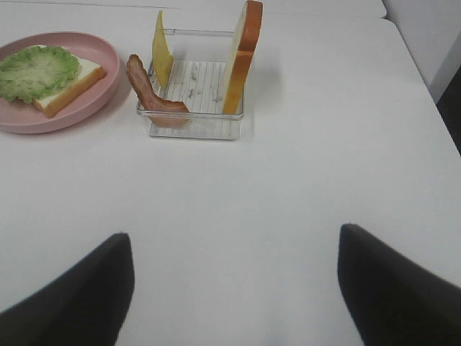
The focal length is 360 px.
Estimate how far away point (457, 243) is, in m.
0.39
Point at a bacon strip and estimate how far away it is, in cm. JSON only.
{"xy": [138, 77], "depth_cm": 43.9}
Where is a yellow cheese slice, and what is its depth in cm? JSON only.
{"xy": [162, 58], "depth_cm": 53.2}
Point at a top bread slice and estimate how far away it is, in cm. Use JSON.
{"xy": [91, 71], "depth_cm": 52.0}
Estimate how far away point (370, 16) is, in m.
0.68
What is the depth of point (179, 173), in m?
0.44
